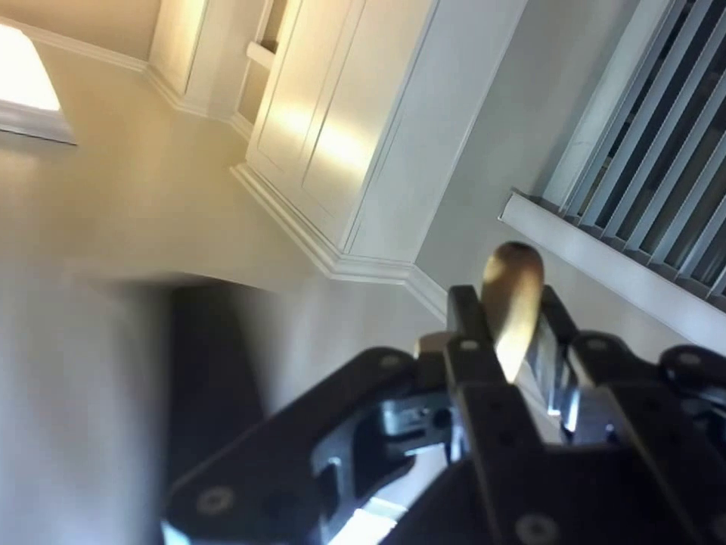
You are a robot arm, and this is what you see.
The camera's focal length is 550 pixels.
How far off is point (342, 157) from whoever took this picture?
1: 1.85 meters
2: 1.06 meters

1

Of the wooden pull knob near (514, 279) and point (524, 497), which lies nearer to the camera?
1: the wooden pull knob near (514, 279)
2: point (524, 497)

2

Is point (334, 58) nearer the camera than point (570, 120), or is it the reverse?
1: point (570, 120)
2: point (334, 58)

1

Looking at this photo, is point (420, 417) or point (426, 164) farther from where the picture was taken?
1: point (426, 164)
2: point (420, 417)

1

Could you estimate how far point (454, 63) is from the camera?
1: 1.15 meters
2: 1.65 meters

2

